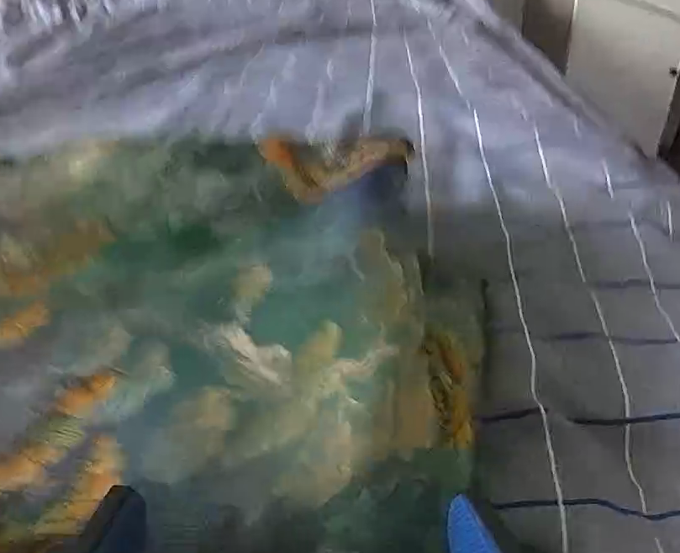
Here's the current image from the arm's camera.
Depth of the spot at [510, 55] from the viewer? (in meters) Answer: Depth: 0.731 m.
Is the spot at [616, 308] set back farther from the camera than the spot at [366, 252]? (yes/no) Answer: yes
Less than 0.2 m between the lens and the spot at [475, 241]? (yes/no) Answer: no
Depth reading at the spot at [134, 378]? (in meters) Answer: Around 0.160 m.
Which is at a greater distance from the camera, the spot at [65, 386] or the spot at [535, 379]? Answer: I think the spot at [535, 379].
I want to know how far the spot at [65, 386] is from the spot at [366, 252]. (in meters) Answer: Approximately 0.125 m.
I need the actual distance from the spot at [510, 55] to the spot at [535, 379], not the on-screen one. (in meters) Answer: roughly 0.661 m
